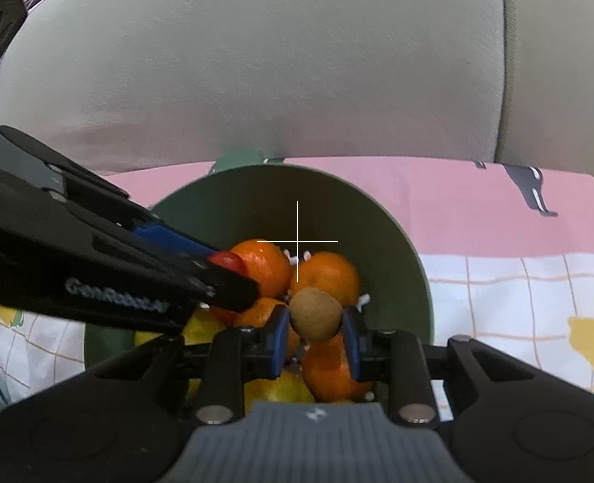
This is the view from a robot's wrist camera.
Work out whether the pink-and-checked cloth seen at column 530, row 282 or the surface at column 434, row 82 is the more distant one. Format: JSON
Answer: {"answer": "surface at column 434, row 82"}
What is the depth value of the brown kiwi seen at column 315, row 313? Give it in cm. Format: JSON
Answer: {"answer_cm": 14.1}
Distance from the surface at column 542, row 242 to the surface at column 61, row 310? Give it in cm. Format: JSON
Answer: {"answer_cm": 30.0}
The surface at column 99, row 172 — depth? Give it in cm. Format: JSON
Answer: {"answer_cm": 43.6}
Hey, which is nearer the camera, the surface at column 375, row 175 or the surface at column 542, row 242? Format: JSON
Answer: {"answer": "surface at column 542, row 242"}
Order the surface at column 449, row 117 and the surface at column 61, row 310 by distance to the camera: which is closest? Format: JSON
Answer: {"answer": "surface at column 61, row 310"}
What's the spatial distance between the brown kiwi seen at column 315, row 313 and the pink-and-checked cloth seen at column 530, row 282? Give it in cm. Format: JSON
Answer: {"answer_cm": 17.6}
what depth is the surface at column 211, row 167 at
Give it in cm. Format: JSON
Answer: {"answer_cm": 37.3}
